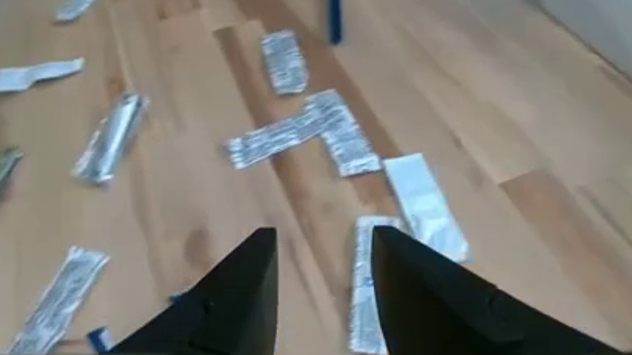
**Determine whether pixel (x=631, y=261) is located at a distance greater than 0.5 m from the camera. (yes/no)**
no

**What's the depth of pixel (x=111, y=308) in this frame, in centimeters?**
The depth is 29.6 cm.

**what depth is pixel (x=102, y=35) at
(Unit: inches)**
Roughly 18.3 in.

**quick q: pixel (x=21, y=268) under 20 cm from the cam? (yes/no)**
no

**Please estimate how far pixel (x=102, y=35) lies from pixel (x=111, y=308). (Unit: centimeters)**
28.3 cm or so.

